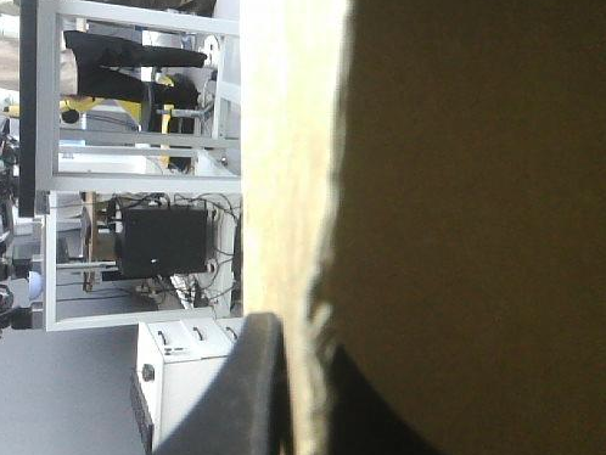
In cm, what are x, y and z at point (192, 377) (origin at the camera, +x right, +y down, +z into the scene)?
(-44.6, 60.8, 246.2)

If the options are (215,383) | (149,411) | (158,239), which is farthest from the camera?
(158,239)

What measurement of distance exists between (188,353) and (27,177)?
981mm

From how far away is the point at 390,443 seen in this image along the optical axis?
74mm

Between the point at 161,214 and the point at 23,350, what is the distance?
106.0 centimetres

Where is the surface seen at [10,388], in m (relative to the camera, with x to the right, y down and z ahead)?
(-1.501, 0.826, 3.110)

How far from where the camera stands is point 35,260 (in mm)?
3117

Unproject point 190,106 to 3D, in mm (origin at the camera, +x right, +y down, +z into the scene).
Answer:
(-770, -830, 4059)

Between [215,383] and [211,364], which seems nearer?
[215,383]

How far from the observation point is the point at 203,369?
2.48 meters

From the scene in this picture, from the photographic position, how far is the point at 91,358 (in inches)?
135.52

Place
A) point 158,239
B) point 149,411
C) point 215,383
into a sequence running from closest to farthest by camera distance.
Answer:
point 215,383, point 149,411, point 158,239

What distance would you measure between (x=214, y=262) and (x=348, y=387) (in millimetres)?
3534

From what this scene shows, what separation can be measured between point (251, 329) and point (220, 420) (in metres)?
0.03

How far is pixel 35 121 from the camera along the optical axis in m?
1.98

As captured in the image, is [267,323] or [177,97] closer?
[267,323]

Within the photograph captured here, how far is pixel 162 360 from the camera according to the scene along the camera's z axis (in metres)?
2.44

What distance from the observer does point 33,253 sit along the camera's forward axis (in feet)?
10.29

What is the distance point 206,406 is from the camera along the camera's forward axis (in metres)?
0.08

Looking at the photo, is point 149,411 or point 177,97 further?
point 177,97

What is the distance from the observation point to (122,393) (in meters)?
3.26

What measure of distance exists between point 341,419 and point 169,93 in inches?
161.15

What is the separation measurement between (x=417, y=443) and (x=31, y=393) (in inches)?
136.01
